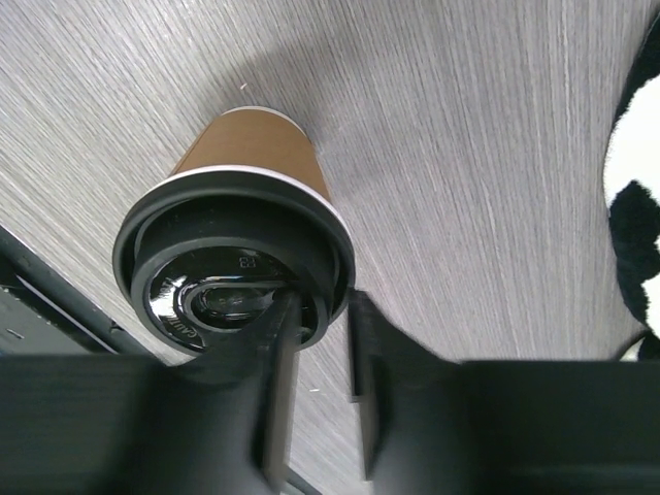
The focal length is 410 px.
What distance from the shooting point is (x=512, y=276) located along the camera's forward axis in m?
0.30

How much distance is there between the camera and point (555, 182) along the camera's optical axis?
9.92 inches

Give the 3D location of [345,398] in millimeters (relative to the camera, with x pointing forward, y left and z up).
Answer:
(400, -14, -150)

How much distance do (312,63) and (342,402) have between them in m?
0.32

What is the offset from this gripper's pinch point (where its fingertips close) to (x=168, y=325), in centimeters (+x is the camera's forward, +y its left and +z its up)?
(0.1, 5.8, -1.1)

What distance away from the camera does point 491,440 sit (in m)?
0.03

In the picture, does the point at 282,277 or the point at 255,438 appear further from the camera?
the point at 282,277

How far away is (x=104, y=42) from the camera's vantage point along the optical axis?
18.3cm

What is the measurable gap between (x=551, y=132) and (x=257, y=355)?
22.2 centimetres

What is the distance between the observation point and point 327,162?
23.1cm

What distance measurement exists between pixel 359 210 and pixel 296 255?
0.13 meters

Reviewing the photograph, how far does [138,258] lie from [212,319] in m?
0.04

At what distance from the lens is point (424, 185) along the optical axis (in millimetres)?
246

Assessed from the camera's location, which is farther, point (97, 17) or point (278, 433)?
point (97, 17)

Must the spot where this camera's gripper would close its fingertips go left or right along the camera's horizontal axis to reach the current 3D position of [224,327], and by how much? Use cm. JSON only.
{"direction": "left", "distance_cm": 3.8}

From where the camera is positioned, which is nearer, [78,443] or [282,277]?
[78,443]

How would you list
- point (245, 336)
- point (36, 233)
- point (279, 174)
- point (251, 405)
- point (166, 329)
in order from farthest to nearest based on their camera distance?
point (36, 233) > point (166, 329) > point (279, 174) > point (245, 336) > point (251, 405)

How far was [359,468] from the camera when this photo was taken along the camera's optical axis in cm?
51.7

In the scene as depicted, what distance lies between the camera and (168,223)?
0.417ft

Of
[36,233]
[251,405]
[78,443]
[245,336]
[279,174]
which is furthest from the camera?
[36,233]

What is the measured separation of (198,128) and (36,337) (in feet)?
0.74

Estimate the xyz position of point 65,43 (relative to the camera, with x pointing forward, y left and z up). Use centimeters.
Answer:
(18.2, 12.2, 9.3)

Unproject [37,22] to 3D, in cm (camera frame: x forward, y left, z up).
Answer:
(17.6, 13.0, 9.9)

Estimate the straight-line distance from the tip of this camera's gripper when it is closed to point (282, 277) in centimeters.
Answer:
2.0

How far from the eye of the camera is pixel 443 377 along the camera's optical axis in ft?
0.14

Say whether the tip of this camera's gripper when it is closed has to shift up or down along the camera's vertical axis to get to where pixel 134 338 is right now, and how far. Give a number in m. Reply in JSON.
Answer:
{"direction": "down", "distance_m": 0.057}

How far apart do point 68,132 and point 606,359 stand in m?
0.48
